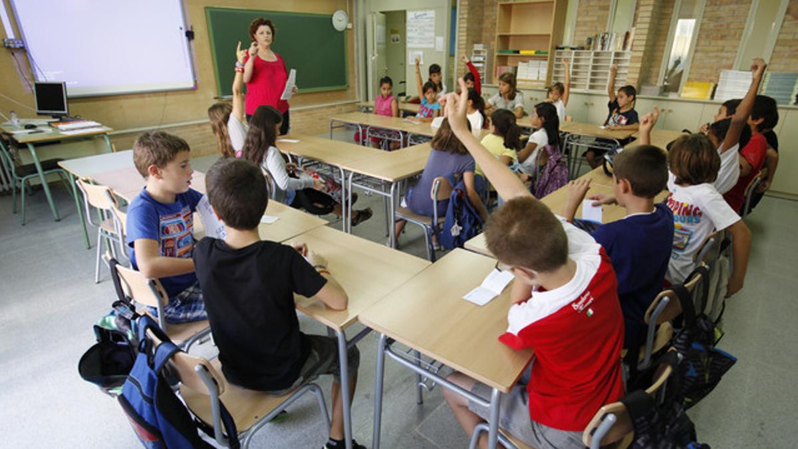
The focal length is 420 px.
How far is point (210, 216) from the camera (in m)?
1.94
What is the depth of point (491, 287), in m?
1.54
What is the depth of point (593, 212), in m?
2.25
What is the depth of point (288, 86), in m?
4.33
